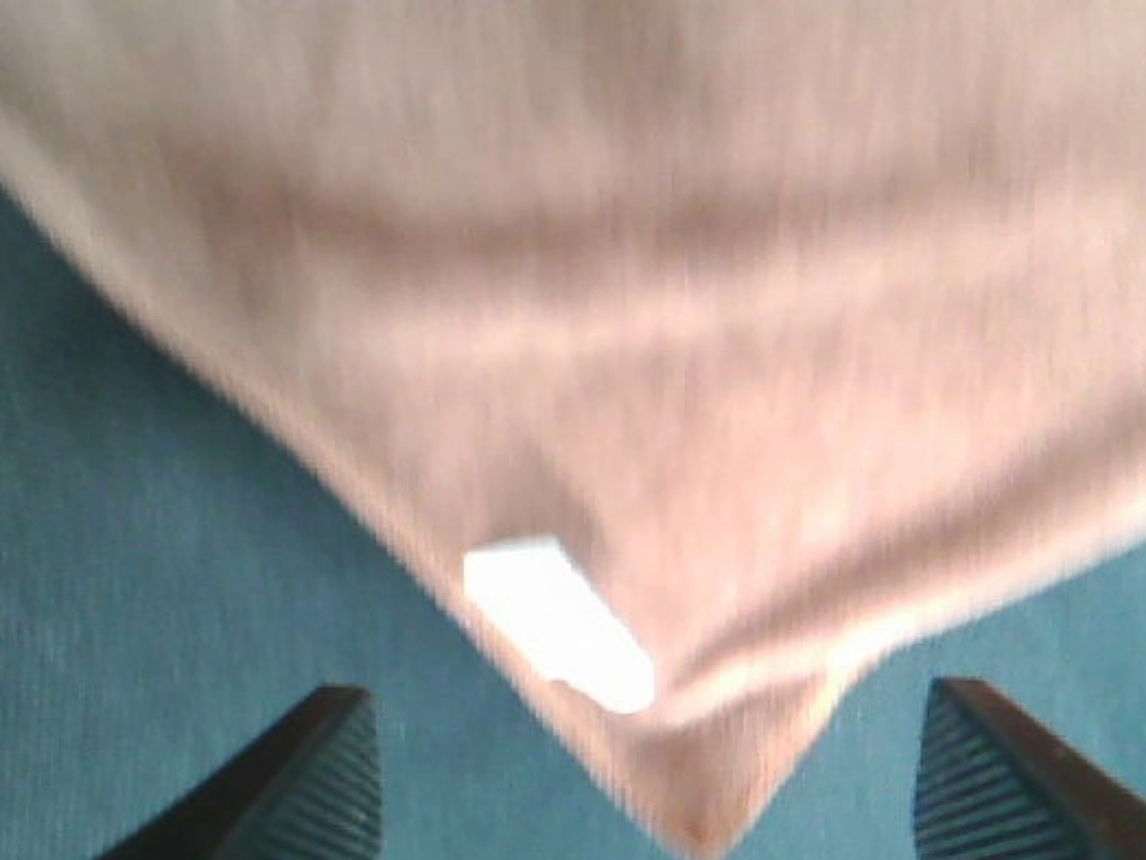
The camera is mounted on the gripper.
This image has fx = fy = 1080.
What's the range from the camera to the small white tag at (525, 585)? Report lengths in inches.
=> Depth: 7.9 in.
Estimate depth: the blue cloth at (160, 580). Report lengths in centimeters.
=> It's about 18.9 cm away.
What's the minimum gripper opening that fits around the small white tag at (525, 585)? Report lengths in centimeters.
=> That'd be about 1.8 cm.
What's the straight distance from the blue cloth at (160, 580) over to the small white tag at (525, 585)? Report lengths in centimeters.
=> 6.3 cm or so.
